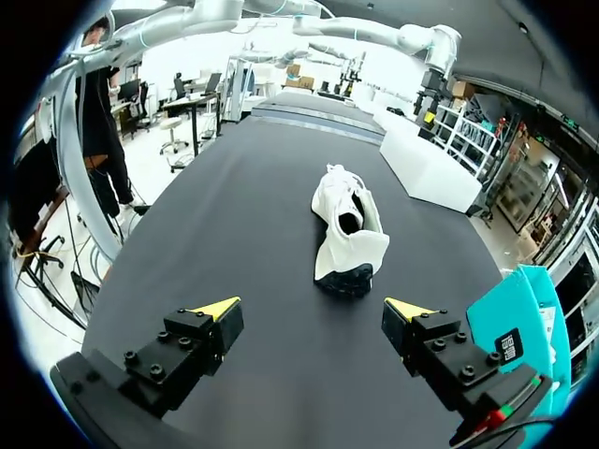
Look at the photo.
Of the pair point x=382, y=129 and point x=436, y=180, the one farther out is point x=382, y=129.
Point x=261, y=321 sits 23.0 centimeters from the camera.
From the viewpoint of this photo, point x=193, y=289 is 23.3 centimeters away.
